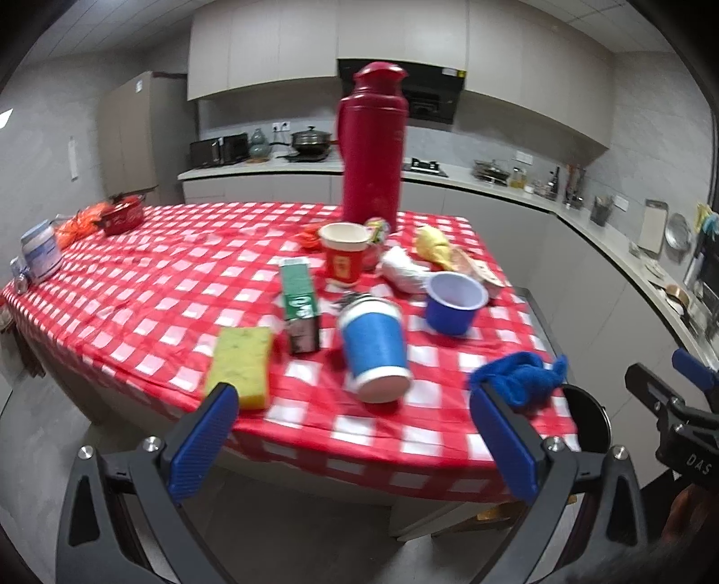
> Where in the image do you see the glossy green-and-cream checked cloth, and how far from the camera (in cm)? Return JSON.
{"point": null, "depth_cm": null}
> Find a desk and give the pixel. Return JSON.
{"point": [134, 314]}
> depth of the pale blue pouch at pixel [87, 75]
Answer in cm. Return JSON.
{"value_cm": null}
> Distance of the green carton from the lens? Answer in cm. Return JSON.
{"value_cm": 27.7}
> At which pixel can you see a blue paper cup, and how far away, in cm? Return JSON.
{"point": [375, 348], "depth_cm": 23.5}
